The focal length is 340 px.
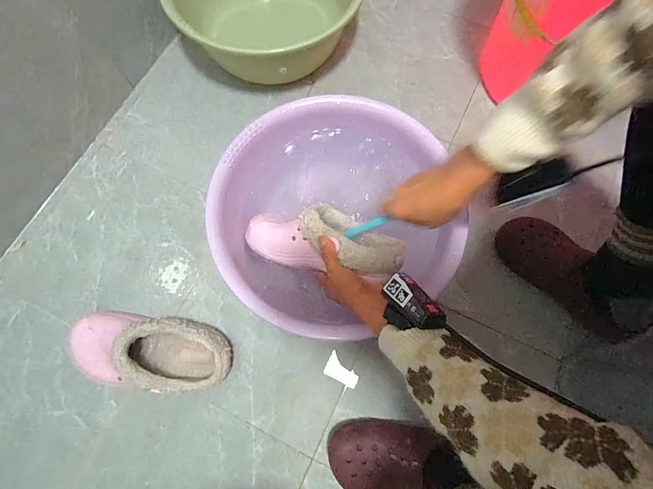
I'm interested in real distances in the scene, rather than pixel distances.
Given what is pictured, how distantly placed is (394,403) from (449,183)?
355mm

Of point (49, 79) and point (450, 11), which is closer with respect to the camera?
point (49, 79)

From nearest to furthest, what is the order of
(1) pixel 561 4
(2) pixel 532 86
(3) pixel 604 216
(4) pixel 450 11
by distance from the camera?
(2) pixel 532 86
(1) pixel 561 4
(3) pixel 604 216
(4) pixel 450 11

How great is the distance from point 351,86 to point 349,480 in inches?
26.60

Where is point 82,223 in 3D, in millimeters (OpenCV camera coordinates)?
(-432, -37, 593)

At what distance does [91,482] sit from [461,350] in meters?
0.57

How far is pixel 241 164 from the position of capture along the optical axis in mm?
512

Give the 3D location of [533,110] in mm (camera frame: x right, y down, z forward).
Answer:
(174, -113, 282)

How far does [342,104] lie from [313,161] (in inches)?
3.94

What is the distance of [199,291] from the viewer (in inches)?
22.24

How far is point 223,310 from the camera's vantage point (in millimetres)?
559

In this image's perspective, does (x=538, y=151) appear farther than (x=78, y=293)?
No

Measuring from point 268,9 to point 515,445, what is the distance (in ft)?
2.81

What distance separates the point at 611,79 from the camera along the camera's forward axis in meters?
0.24

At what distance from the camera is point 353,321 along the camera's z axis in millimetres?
472

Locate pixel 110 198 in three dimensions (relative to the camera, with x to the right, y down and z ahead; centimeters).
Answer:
(-39.0, -8.3, 60.6)

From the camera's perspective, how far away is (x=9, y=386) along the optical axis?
0.52m

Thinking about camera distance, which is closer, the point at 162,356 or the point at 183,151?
the point at 162,356

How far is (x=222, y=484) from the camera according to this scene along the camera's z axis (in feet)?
1.59

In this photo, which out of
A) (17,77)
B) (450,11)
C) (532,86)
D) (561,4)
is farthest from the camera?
(450,11)

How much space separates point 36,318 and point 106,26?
49.3 centimetres

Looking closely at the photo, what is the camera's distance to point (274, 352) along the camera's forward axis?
0.54 metres

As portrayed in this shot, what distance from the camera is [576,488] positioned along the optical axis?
17.2 cm
